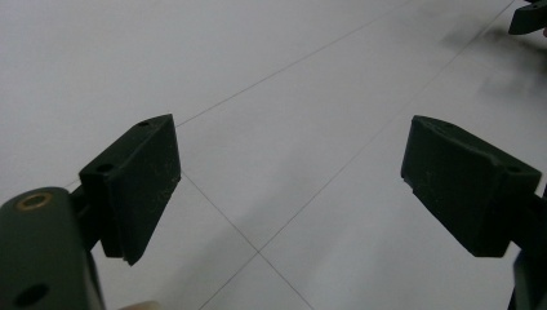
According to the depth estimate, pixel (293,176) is 17 cm from the camera.
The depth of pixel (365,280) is 14 cm.
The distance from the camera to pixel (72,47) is 21 cm.
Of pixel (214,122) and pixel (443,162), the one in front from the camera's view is pixel (443,162).
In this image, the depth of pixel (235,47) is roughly 24 cm.
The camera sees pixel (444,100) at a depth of 24 cm.
